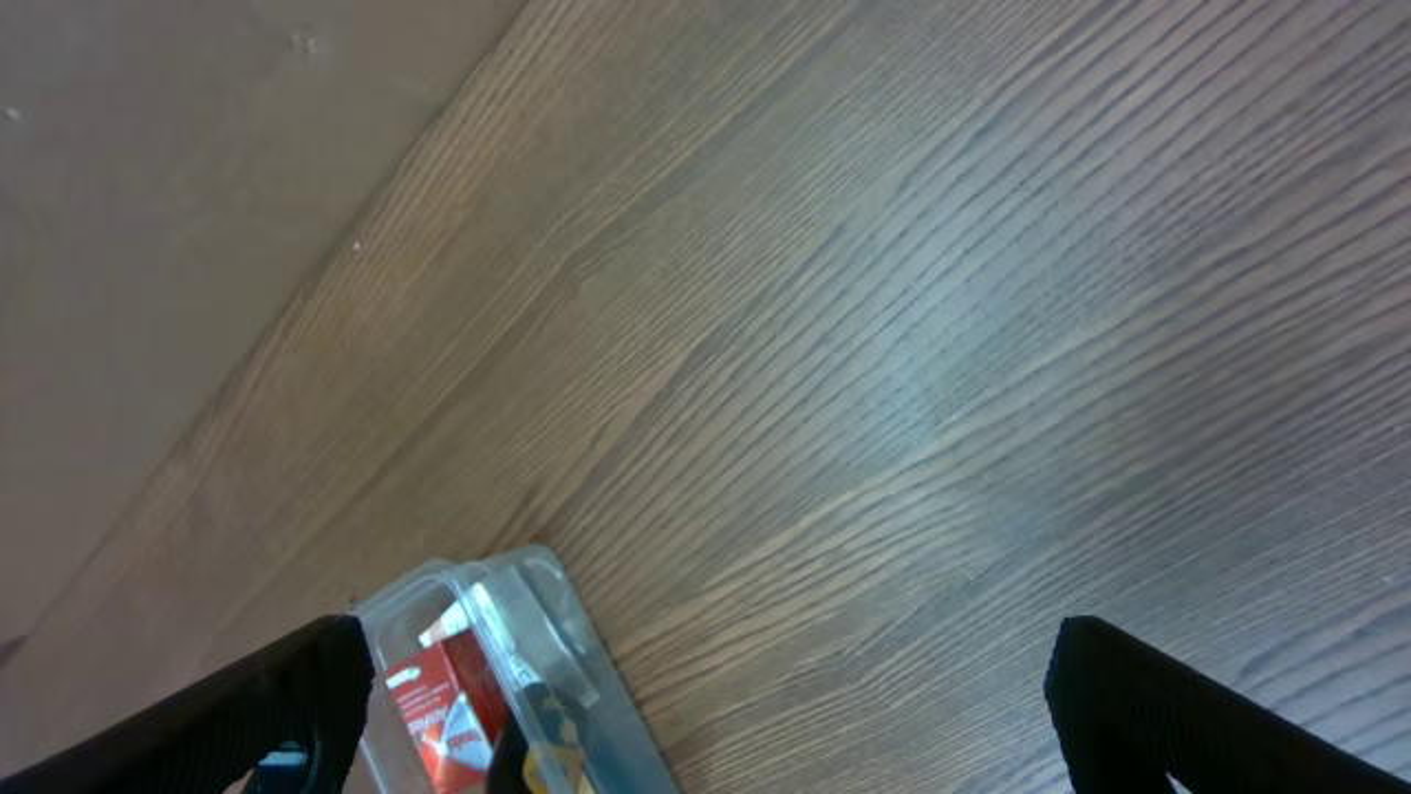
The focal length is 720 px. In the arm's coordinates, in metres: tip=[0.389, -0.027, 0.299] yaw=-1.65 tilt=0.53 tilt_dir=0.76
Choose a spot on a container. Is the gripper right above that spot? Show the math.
Container: at (512, 592)
Where the gripper would land: (938, 419)
Error right in the picture: about -0.245 m
Error up in the picture: about -0.118 m
Picture right, in the arm's axes = (cos(yaw), sin(yaw)) = (cos(-1.65), sin(-1.65)) = (-0.079, -0.997)
Picture up, in the arm's axes = (-sin(yaw), cos(yaw)) = (0.997, -0.079)
Move = error right * picture right + error up * picture up = -0.245 * (-0.079, -0.997) + (-0.118) * (0.997, -0.079) = (-0.098, 0.254) m
New position = tip + move = (0.389, -0.027) + (-0.098, 0.254) = (0.291, 0.227) m
Distance to move = sqrt((-0.098)^2 + 0.254^2) = 0.272 m
Lined up (within 0.02 m)? 0.272 >= 0.02, so no
